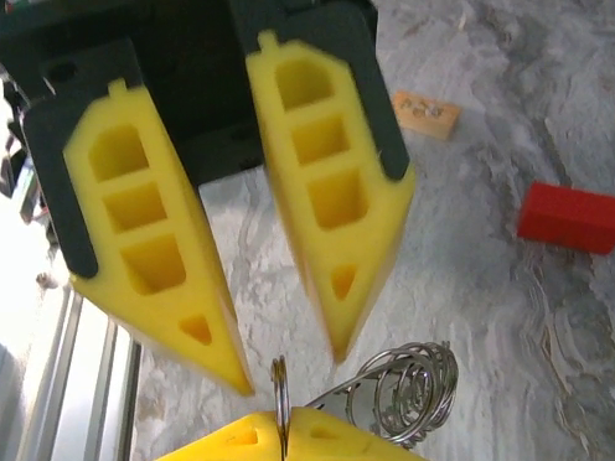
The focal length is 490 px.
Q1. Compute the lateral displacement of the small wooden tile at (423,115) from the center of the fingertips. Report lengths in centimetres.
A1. 12.5 centimetres right

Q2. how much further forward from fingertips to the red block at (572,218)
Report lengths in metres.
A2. 0.228 metres

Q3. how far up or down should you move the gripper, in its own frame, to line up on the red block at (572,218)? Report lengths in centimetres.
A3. 4.3 centimetres down

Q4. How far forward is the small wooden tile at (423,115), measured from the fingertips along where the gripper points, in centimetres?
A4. 35.7 centimetres

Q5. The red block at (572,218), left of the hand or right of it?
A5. Right

